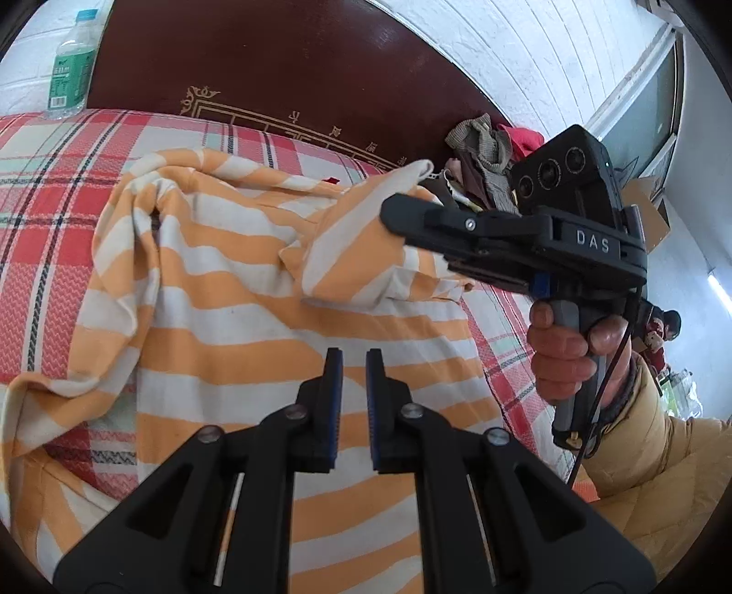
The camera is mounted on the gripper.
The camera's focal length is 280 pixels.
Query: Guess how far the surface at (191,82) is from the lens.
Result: approximately 236 mm
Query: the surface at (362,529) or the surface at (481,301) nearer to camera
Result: the surface at (362,529)
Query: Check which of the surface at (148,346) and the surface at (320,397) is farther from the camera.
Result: the surface at (148,346)
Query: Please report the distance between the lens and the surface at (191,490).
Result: approximately 46 mm
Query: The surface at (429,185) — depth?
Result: approximately 401 mm
